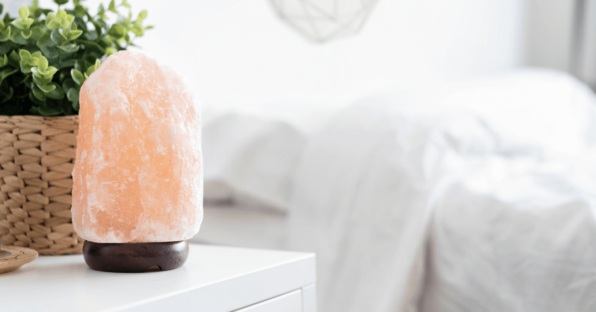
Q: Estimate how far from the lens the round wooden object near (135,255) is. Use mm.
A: 706mm
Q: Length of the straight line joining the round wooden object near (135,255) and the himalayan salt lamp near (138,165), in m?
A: 0.084m
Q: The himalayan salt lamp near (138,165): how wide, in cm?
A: 11.7cm
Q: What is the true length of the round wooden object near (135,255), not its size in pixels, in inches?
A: 3.8in
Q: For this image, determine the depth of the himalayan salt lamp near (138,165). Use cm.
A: 69.8cm
